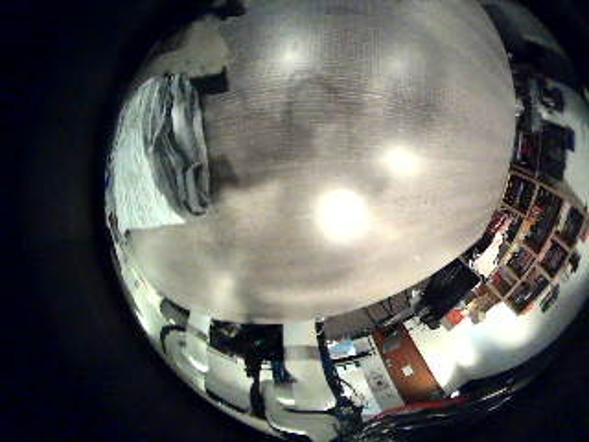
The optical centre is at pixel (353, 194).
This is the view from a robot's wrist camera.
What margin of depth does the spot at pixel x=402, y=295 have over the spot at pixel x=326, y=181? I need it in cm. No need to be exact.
184cm
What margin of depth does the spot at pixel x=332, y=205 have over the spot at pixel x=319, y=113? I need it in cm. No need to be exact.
3cm
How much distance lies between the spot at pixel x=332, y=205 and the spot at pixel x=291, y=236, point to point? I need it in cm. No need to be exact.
5cm
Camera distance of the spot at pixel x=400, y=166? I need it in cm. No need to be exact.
13cm
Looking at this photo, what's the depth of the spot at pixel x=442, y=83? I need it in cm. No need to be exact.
11cm
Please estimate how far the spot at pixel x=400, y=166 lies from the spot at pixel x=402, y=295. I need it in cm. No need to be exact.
266cm
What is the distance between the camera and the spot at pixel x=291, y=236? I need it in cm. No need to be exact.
13cm
